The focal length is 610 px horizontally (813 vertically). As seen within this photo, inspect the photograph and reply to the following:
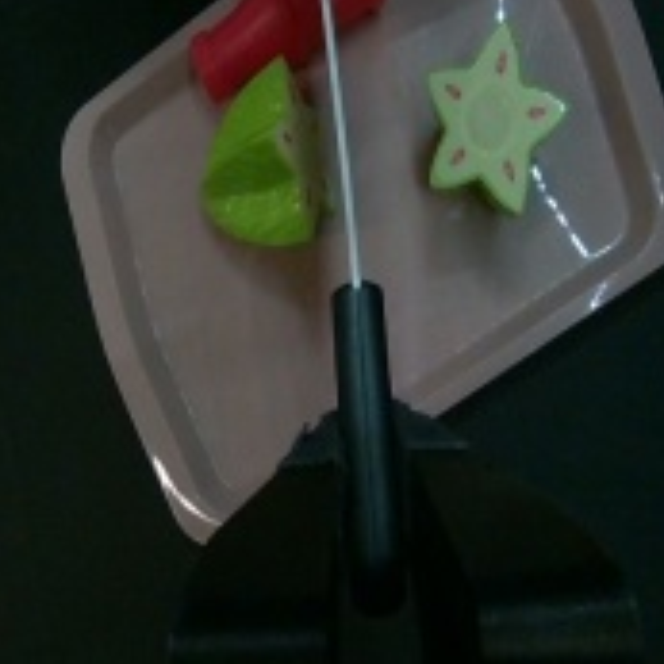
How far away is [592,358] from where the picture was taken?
0.217m

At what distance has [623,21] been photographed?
0.216m

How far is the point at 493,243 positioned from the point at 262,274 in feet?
0.292

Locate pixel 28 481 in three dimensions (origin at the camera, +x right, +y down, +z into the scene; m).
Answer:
(-0.126, 0.047, 0.250)

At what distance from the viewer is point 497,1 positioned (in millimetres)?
235

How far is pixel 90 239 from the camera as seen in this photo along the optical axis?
245mm

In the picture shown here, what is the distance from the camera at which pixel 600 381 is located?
21.5cm

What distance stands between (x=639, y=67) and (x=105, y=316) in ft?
0.696

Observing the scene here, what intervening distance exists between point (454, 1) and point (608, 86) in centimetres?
6.3

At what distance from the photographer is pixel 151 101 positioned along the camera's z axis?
9.75 inches

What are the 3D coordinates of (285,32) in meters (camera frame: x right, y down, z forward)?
(-0.017, -0.083, 0.225)

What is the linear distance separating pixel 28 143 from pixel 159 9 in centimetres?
7.2

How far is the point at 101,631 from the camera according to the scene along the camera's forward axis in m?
0.240

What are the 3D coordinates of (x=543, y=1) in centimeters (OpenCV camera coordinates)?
(8.0, -9.4, 23.0)

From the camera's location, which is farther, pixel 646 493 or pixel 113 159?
pixel 113 159

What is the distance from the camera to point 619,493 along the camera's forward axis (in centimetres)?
21.1

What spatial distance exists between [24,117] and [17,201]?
29mm

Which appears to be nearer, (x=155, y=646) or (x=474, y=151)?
(x=474, y=151)

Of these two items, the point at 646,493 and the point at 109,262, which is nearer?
the point at 646,493

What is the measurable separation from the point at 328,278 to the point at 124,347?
8.2cm

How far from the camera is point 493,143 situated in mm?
204
